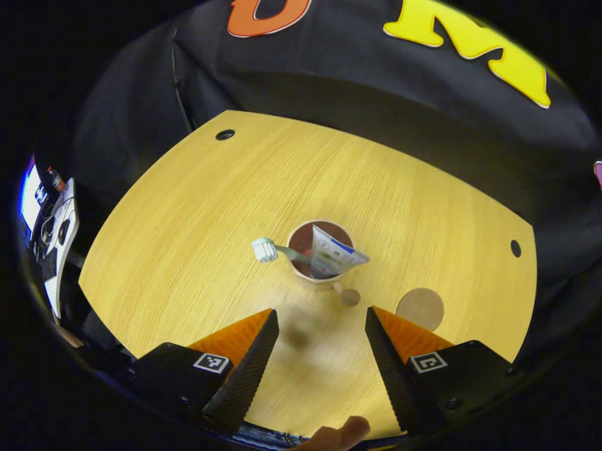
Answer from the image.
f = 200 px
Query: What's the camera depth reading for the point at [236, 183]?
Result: around 15.0 inches
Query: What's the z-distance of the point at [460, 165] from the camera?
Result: around 13.3 inches
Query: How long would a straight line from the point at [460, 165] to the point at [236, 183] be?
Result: around 19.7 inches
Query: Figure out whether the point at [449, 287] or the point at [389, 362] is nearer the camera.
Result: the point at [389, 362]
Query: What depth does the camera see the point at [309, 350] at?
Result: around 9.0 inches
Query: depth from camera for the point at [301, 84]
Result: around 13.6 inches
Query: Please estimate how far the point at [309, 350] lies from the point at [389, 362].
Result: around 7.8 inches
